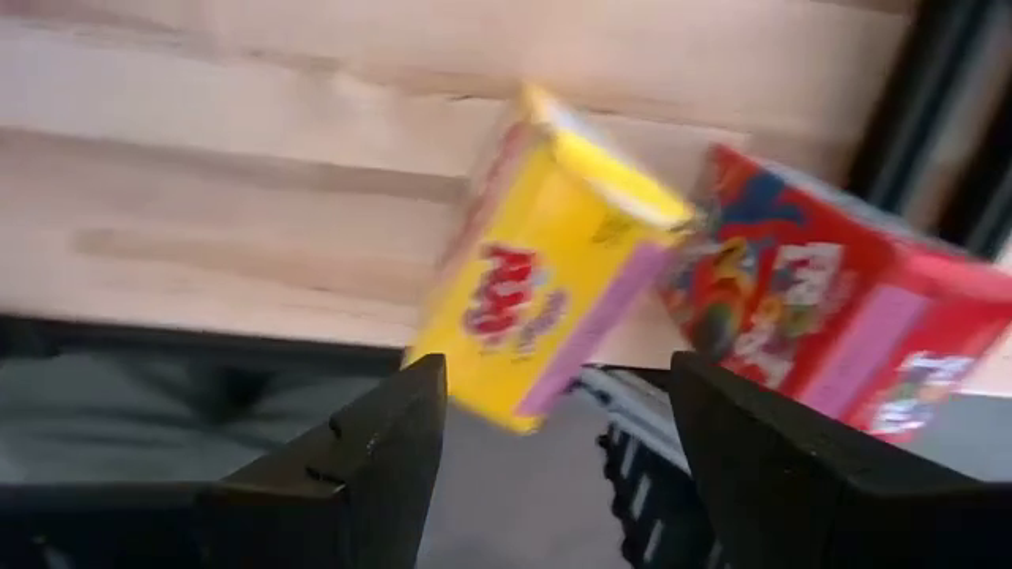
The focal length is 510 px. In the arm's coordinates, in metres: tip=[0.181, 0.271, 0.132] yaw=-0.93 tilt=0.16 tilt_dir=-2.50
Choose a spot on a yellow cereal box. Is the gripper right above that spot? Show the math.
Yellow cereal box: pixel (574, 228)
Going straight down, the gripper lands at: (562, 329)
Gap right in the picture ≈ 0.001 m
Gap up in the picture ≈ 0.025 m
Picture right, in the arm's axes = (cos(yaw), sin(yaw)) = (cos(-0.93), sin(-0.93)) = (0.598, -0.802)
Picture up, in the arm's axes = (-sin(yaw), cos(yaw)) = (0.802, 0.598)
Move = gap right × picture right + gap up × picture up = 0.001 × (0.598, -0.802) + 0.025 × (0.802, 0.598) = (0.021, 0.014) m
New position = tip + move = (0.181, 0.271) + (0.021, 0.014) = (0.202, 0.285) m
Length of the move = √(0.021² + 0.014²) = 0.025 m
Lined up (within 0.02 m)? 0.025 ≥ 0.02, so no
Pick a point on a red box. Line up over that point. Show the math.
Red box: pixel (838, 307)
Going straight down, the gripper lands at: (562, 329)
Gap right in the picture ≈ 0.076 m
Gap up in the picture ≈ -0.003 m
Picture right, in the arm's axes = (cos(yaw), sin(yaw)) = (cos(-0.93), sin(-0.93)) = (0.598, -0.802)
Picture up, in the arm's axes = (-sin(yaw), cos(yaw)) = (0.802, 0.598)
Move = gap right × picture right + gap up × picture up = 0.076 × (0.598, -0.802) + (-0.003) × (0.802, 0.598) = (0.043, -0.063) m
New position = tip + move = (0.181, 0.271) + (0.043, -0.063) = (0.224, 0.208) m
Length of the move = √(0.043² + (-0.063)²) = 0.076 m
Already lined up (within 0.02 m)? 0.076 ≥ 0.02, so no
